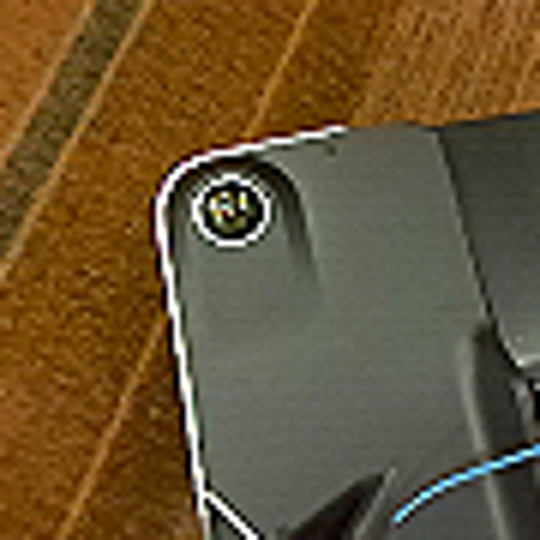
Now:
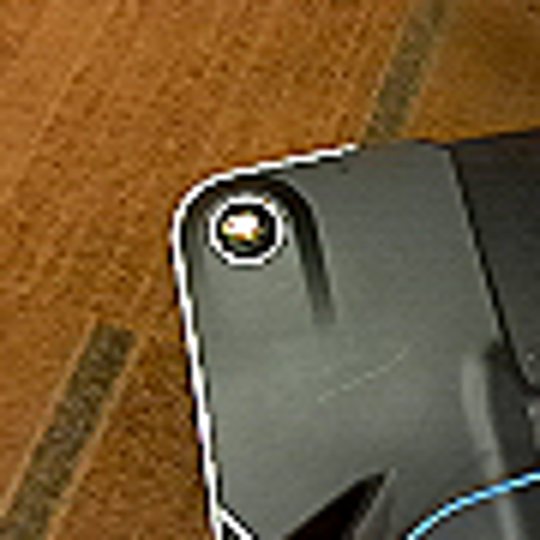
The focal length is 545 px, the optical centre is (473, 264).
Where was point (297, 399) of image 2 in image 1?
[285, 384]
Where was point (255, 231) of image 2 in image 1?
[241, 213]
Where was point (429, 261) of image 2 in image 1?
[417, 245]
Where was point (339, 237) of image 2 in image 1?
[325, 221]
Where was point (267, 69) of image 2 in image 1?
[251, 50]
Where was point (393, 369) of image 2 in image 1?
[381, 353]
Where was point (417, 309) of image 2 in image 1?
[405, 293]
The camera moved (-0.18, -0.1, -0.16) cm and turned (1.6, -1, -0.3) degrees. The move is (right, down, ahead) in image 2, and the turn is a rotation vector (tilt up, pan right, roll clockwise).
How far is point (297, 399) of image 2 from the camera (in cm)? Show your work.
In image 1: (285, 384)
Lens distortion: small
Without the rotation = (285, 384) rotated by (-1.6, 1, 0.3) degrees = (294, 398)
Shift in x = 294 - 297 = -3 px, too small to triangulate
Depth by eye ~ 38.7 cm
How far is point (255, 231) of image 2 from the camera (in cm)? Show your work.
In image 1: (241, 213)
Lens distortion: small
Without the rotation = (241, 213) rotated by (-1.6, 1, 0.3) degrees = (253, 227)
Shift in y = 227 - 231 = -4 px, too small to triangulate
Depth by eye ~ 40.6 cm
